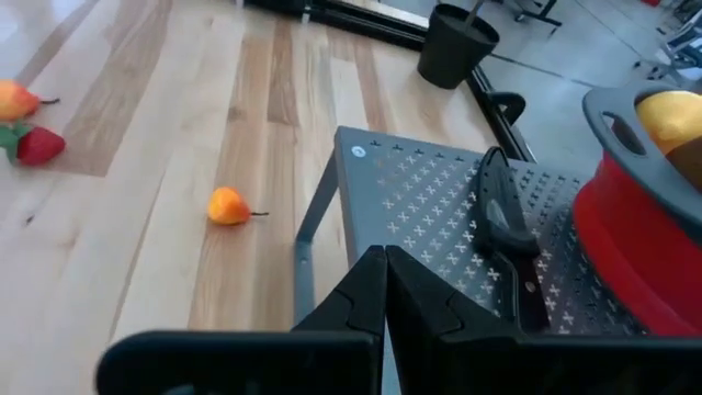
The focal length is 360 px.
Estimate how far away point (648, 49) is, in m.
4.88
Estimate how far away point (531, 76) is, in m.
3.24
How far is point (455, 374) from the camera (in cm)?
5.1
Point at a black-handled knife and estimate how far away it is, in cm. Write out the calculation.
Position in the image: (506, 241)
Edges: (480, 252), (531, 233)
Size in the image = √((531 - 480)² + (252 - 233)²) = 54 px
Physical size ≈ 3.1 cm
Distance from the camera = focal length × physical size / size in the image = 360 × 3.1 / 54 = 20.7 cm
